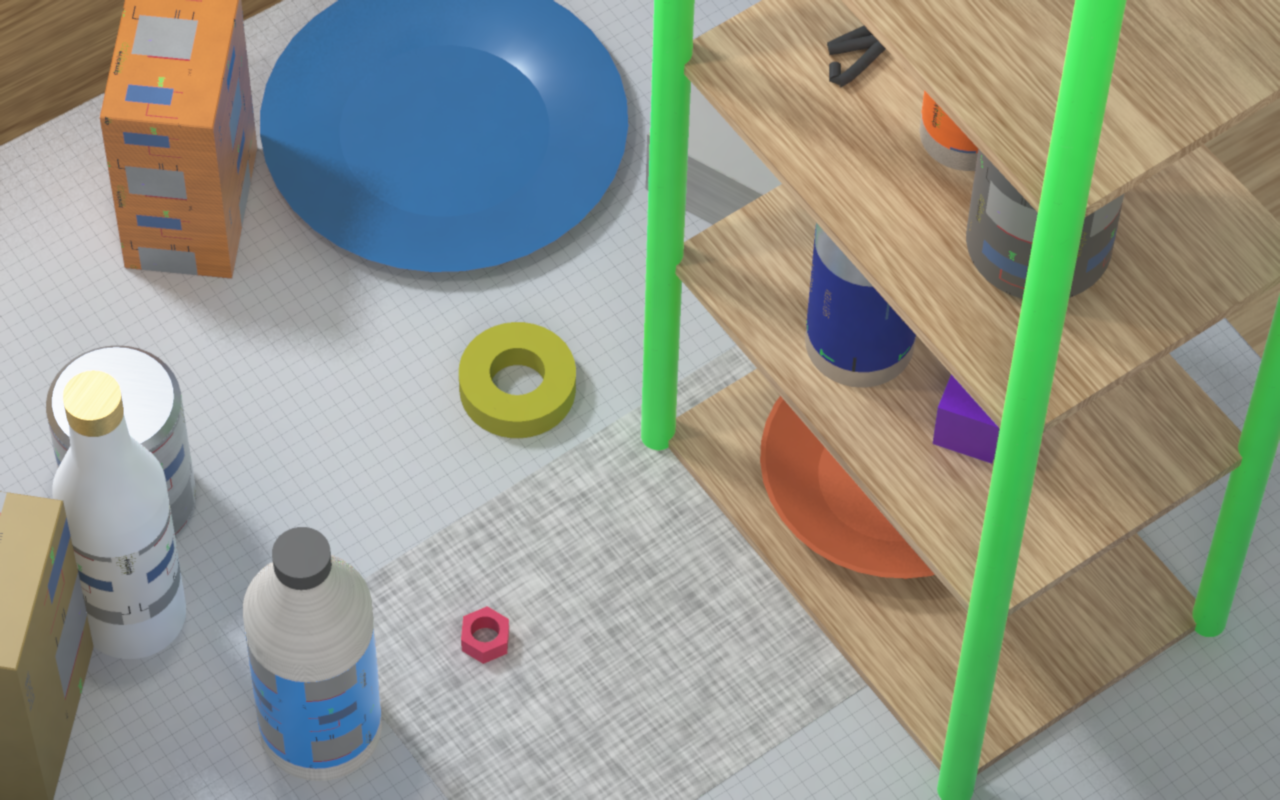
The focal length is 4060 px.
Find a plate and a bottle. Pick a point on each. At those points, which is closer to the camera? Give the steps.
Plate: pixel (443, 128), depth ≈ 244.8 cm
Bottle: pixel (118, 524), depth ≈ 213.8 cm
Depths: 213.8 < 244.8
Answer: bottle
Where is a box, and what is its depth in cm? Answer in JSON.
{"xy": [180, 135], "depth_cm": 227.2}
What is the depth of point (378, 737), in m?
2.231
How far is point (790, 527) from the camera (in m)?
2.275
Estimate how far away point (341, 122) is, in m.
2.449
